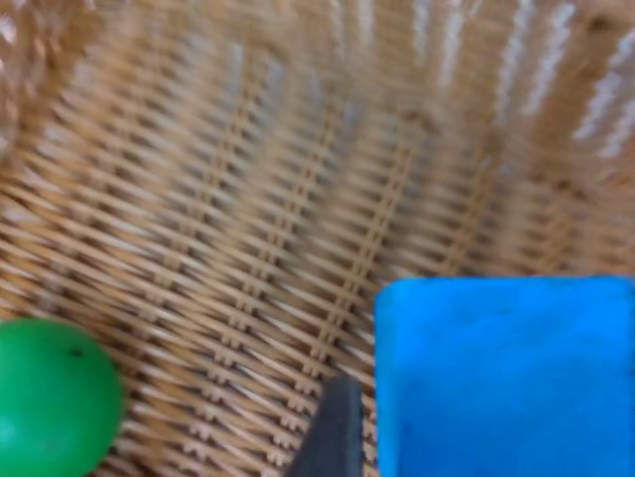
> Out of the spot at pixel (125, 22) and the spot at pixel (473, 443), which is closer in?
the spot at pixel (473, 443)
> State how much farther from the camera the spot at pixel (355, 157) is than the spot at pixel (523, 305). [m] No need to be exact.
about 0.06m
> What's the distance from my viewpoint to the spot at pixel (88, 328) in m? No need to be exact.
about 0.18m
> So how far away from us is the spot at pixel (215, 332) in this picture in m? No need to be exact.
about 0.18m
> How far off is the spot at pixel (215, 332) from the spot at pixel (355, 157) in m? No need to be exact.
about 0.07m
